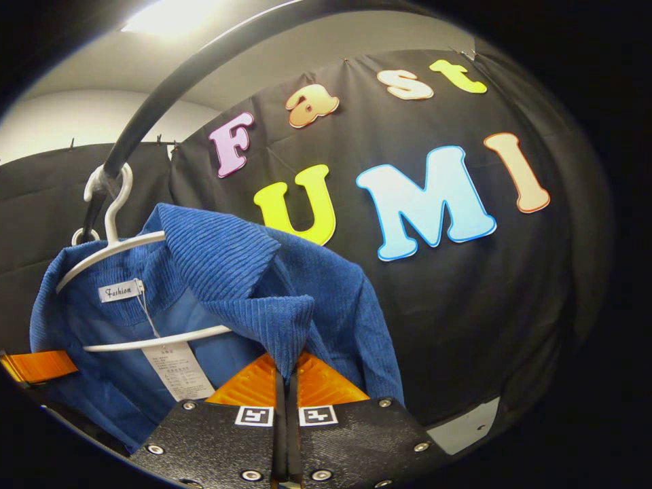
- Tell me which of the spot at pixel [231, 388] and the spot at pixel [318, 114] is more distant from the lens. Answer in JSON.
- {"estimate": "spot at pixel [318, 114]"}
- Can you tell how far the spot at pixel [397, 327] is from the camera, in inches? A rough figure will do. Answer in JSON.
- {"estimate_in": 23}
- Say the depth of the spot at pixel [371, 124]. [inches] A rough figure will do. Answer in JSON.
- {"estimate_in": 24}
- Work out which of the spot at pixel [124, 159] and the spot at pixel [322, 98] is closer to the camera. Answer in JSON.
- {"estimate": "spot at pixel [124, 159]"}
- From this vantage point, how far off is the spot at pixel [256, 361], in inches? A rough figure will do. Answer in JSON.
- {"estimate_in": 4}
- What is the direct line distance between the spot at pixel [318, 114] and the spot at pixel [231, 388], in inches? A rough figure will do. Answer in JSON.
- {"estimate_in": 34}
